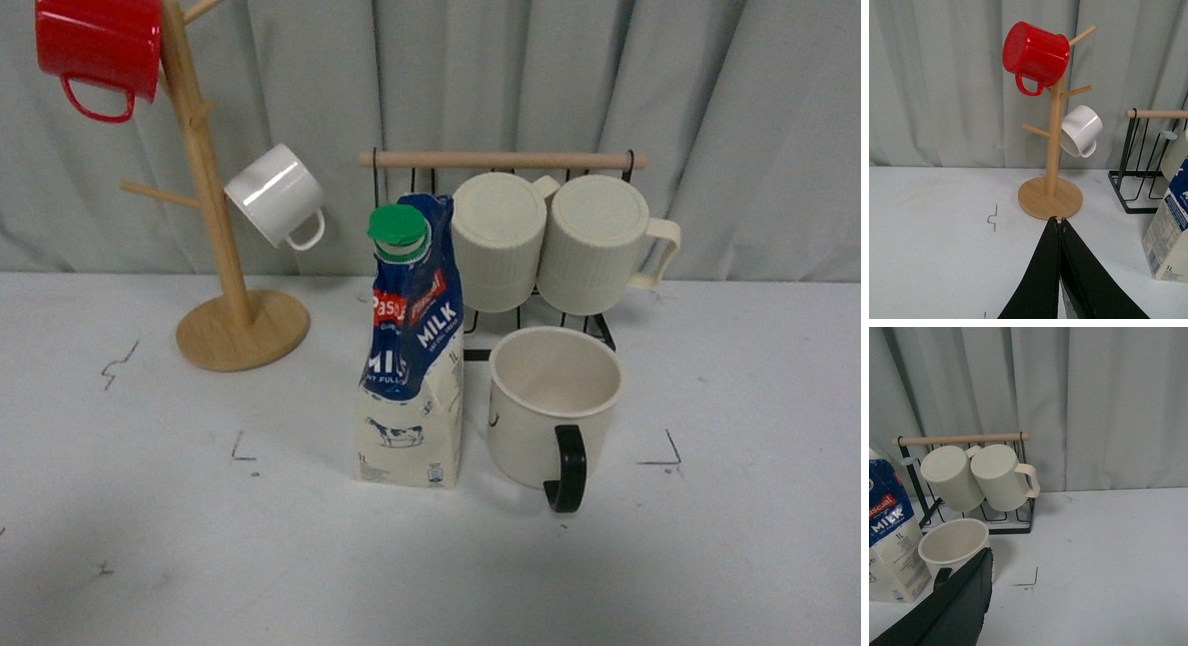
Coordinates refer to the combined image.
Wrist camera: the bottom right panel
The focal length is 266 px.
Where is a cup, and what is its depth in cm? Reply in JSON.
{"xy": [953, 541], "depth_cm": 41.9}
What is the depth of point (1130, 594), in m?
0.386
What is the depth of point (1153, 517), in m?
0.545
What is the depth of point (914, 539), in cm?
37.4
